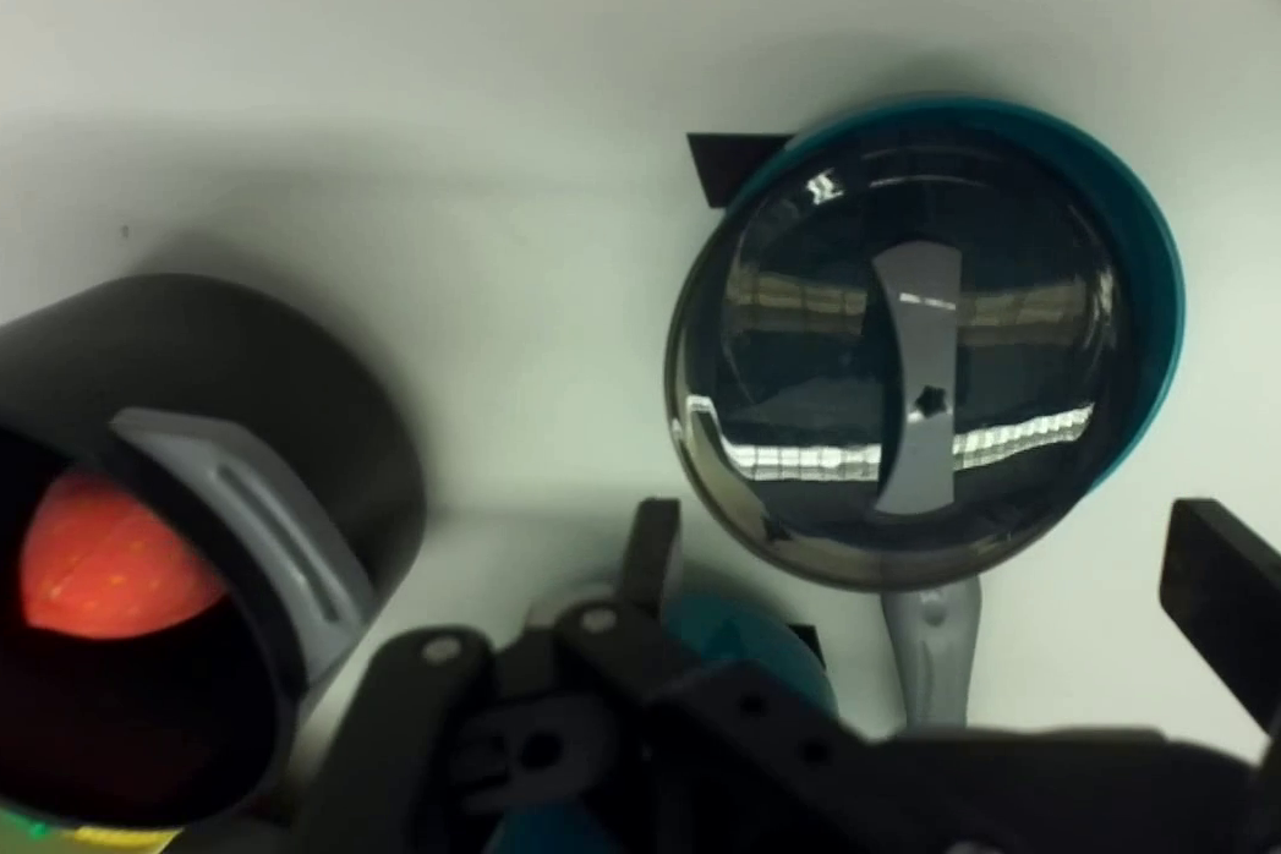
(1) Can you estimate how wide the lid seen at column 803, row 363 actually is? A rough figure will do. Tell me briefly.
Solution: roughly 0.12 m
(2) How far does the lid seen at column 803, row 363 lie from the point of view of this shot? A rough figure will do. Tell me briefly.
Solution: 0.21 m.
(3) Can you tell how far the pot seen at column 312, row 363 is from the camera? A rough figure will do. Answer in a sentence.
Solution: The camera is 0.22 m from the pot seen at column 312, row 363.
